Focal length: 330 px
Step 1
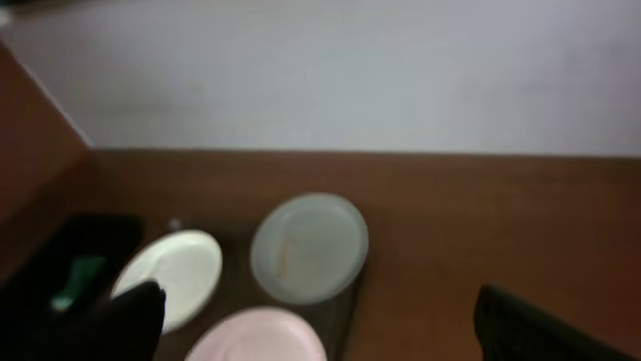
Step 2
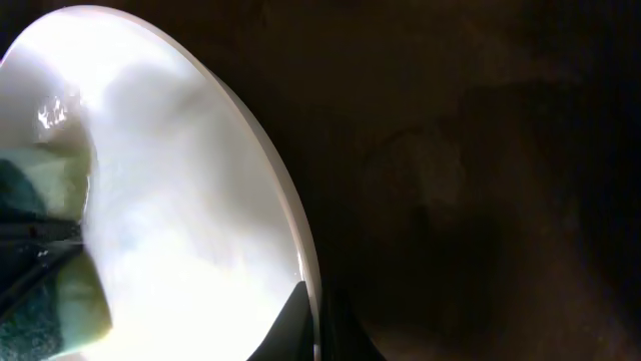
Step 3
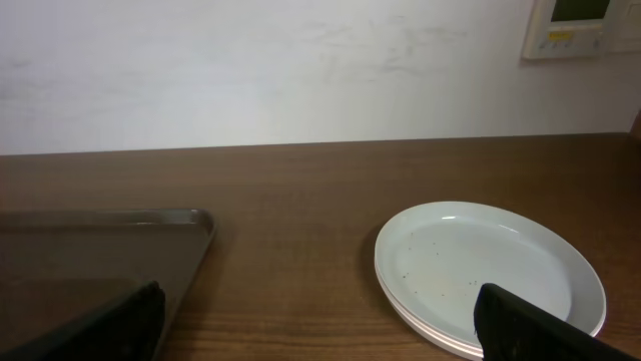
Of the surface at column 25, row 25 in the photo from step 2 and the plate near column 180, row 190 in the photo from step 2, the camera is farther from the surface at column 25, row 25 in the photo from step 2.
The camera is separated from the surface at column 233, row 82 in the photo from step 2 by 11.0 centimetres.
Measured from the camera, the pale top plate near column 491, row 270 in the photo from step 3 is 31.3 centimetres away.
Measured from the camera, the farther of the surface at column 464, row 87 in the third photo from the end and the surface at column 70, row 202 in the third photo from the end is the surface at column 70, row 202 in the third photo from the end.
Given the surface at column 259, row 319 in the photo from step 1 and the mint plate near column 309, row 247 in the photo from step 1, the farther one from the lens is the mint plate near column 309, row 247 in the photo from step 1.
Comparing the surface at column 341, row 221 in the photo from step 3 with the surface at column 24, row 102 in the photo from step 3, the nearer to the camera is the surface at column 341, row 221 in the photo from step 3.
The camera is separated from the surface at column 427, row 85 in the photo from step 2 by 8.4 centimetres.
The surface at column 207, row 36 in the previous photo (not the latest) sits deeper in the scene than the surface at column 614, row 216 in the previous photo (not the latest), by 4.4 centimetres.
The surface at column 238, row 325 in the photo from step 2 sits 11.6 centimetres from the camera.
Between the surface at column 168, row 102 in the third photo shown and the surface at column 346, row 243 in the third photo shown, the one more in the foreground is the surface at column 346, row 243 in the third photo shown.
